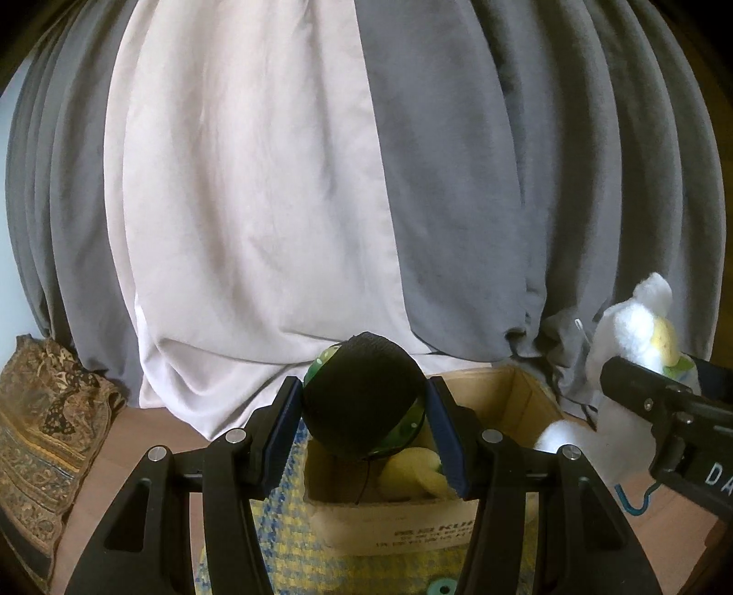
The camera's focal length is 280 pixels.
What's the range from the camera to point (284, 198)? 301 mm
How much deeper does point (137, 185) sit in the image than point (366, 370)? 108 mm
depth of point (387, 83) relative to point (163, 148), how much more 69 mm
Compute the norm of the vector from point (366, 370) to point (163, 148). 320 mm
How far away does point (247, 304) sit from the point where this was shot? 361 mm
